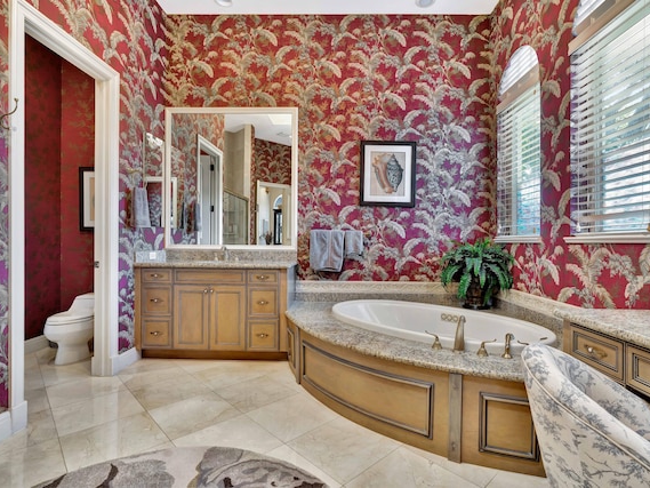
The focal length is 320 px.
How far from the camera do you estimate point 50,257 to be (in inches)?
121

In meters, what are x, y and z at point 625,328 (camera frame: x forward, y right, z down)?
(1.05, 1.02, 0.29)

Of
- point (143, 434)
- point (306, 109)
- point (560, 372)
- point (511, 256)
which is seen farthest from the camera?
point (306, 109)

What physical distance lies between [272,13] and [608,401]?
3557 millimetres

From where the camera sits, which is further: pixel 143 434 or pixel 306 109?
pixel 306 109

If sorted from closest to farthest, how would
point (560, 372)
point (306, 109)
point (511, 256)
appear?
point (560, 372) < point (511, 256) < point (306, 109)

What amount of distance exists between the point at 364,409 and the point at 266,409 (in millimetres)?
611

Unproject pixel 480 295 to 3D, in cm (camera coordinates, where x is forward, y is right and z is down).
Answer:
(253, 125, 41)

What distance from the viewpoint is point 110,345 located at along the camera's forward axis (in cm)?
244

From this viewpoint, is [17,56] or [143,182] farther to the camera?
[143,182]

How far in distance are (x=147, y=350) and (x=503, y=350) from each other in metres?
2.69

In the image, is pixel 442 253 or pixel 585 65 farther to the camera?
pixel 442 253

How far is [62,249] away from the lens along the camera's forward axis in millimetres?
3145

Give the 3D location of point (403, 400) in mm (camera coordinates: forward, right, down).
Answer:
(1604, 401, 793)

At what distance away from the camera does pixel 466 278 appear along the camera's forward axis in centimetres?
241

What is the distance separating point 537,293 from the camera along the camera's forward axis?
2.20m

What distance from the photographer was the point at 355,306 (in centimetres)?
262

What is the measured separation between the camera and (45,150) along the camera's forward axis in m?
3.00

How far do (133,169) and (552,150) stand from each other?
3.14 metres

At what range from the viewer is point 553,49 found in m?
2.05

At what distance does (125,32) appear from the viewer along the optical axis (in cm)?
254

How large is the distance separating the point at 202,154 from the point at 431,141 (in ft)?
7.12

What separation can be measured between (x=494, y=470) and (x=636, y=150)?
165 cm
